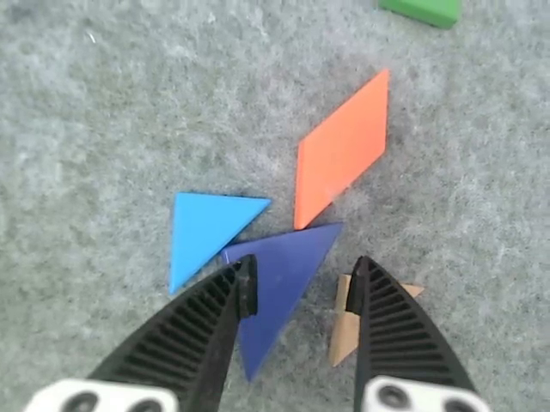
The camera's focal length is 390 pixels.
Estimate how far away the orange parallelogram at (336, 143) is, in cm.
15.4
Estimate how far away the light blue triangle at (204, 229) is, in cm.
13.6
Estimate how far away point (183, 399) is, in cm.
7.5
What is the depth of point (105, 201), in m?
0.135
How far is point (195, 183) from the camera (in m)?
0.144
